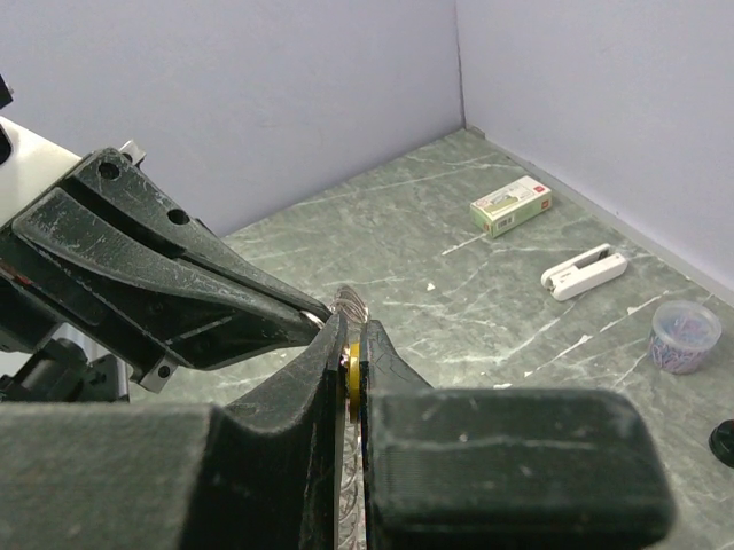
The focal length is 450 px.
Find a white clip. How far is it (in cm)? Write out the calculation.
Position in the image: (598, 266)
Edges: (548, 288), (621, 255)
Size in pixels = sqrt((621 - 548)^2 + (288 - 255)^2) = 80 px
True size: about 10.1 cm
Depth = focal length * true size / size in pixels = 450 * 10.1 / 80 = 56.8 cm
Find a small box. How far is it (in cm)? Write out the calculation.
Position in the image: (508, 206)
Edges: (476, 223), (547, 188)
Size in pixels = sqrt((547 - 476)^2 + (223 - 188)^2) = 79 px
True size: about 11.7 cm
Depth = focal length * true size / size in pixels = 450 * 11.7 / 79 = 66.6 cm
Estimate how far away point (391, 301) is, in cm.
63.0
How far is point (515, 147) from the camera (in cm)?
81.8
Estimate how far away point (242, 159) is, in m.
0.768
